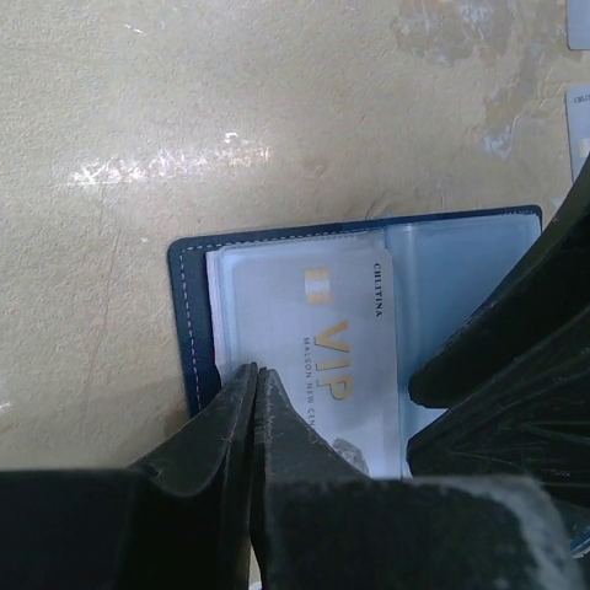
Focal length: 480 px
(1) If the silvery VIP card at column 588, row 98 were moved to the opposite side of the gripper, would it then be to the left of the gripper from the camera's view?
Solution: yes
(2) Which side of centre, right or left, is the only one the silvery VIP card at column 588, row 98 is absent from?
Solution: left
